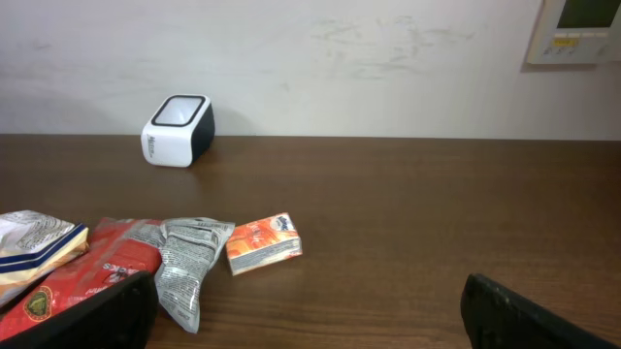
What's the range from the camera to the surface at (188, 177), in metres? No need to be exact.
I'd say 0.49 metres.
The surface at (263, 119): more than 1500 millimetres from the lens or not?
No
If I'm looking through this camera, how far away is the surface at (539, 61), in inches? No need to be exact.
Looks like 21 inches.
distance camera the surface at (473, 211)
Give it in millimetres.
Around 403 millimetres.
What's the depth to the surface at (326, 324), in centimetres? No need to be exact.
27 centimetres from the camera.
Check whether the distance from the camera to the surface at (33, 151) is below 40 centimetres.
No
